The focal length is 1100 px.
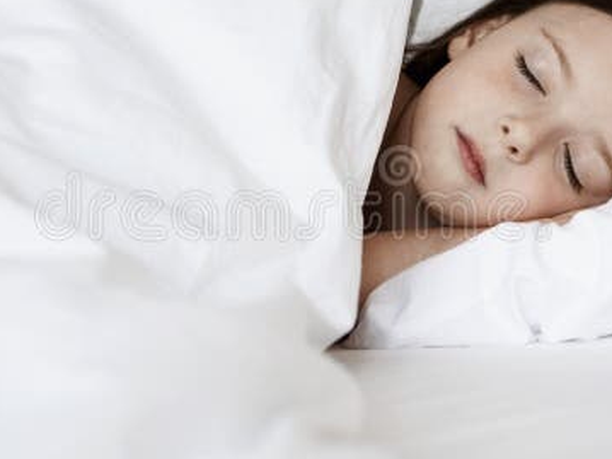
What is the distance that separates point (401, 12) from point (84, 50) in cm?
24

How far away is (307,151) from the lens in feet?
2.17

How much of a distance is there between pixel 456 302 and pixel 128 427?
14.3 inches

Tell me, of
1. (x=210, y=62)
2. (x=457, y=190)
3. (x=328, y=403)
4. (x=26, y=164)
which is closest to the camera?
(x=328, y=403)

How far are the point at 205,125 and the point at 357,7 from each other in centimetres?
16

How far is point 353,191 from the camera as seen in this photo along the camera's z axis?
689mm

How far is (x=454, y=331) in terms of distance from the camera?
72 centimetres

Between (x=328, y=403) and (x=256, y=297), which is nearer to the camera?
(x=328, y=403)

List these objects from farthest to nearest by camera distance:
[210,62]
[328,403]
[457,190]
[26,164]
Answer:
[457,190], [210,62], [26,164], [328,403]

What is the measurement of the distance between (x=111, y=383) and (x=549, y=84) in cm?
54

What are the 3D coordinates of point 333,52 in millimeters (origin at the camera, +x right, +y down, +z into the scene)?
(18, -117, 719)

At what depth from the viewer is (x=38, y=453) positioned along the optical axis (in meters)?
0.38

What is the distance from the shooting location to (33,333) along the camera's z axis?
0.42 m

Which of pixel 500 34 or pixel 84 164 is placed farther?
pixel 500 34

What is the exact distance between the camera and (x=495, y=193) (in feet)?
2.74

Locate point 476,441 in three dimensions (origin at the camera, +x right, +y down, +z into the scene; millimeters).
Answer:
(82, 101, 532)

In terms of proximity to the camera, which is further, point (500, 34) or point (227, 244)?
point (500, 34)

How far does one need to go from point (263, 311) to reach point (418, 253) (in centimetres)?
26

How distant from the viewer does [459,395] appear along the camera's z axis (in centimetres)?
60

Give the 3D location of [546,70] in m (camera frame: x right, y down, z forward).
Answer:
(0.19, -0.12, 0.85)

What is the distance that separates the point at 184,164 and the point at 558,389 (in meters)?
0.24

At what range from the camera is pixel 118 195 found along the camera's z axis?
22.6 inches

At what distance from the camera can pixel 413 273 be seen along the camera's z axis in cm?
74
